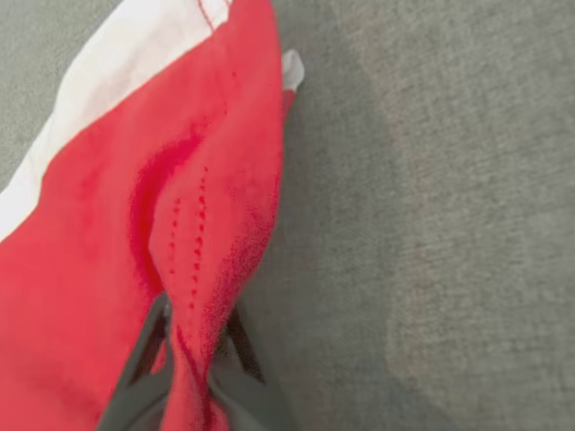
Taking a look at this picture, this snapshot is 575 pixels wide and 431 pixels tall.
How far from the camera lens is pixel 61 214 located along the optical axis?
14.9 cm

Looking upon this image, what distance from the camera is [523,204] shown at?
0.334 ft

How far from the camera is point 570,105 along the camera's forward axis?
0.336 feet

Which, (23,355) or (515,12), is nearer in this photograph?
(515,12)

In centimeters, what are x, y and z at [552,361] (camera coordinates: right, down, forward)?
(4.2, 2.4, 9.4)

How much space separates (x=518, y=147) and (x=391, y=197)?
23 millimetres

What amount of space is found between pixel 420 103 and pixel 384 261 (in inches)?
1.25

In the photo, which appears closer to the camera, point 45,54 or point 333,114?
point 333,114

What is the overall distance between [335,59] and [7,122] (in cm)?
13.6

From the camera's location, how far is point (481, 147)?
4.22 inches

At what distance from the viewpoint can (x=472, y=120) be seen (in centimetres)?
10.9

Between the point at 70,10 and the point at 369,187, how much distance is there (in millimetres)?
137

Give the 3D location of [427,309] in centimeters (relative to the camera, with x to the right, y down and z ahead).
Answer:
(2.5, 1.7, 10.5)

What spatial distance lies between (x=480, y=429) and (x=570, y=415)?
0.013m

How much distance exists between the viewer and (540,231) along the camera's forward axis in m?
0.100

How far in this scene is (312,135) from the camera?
12.4 centimetres

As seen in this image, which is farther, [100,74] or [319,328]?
[100,74]

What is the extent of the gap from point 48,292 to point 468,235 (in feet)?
0.362

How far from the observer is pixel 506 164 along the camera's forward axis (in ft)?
0.343

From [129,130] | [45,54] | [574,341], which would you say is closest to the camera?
[574,341]

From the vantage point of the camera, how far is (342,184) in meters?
0.118

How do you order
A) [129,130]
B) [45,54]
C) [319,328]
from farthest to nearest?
[45,54] > [129,130] > [319,328]

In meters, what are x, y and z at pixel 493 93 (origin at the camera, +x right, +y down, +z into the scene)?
(0.036, -0.022, 0.109)
